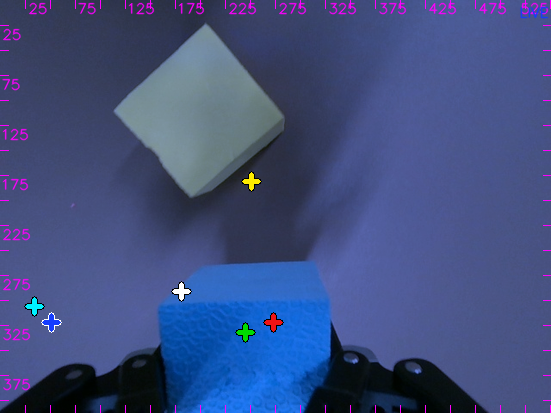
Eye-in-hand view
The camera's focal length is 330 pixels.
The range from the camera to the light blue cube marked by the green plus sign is 0.111 metres.
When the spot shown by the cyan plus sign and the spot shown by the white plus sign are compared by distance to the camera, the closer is the spot shown by the white plus sign.
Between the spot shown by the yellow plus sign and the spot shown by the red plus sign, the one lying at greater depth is the spot shown by the yellow plus sign.
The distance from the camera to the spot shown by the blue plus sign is 0.236 metres.
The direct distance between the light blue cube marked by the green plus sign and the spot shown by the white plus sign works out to 0.032 metres.
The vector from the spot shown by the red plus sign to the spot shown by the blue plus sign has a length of 0.209 metres.
